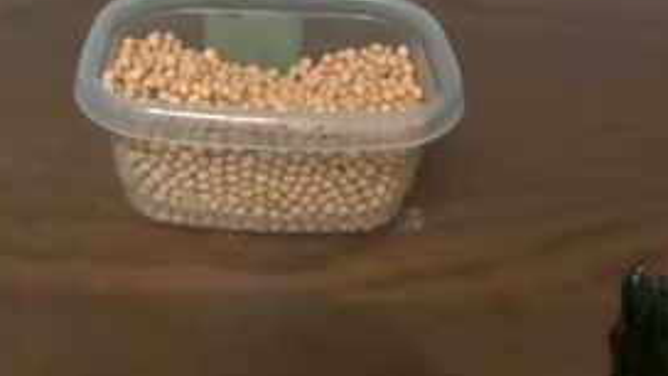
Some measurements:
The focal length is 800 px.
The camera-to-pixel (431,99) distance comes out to 34.0 cm.
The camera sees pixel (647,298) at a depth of 9.4 cm.
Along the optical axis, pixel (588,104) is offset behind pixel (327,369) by 15.7 cm.
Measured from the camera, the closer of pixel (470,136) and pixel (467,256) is pixel (467,256).
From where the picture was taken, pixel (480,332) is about 32.3 cm away.
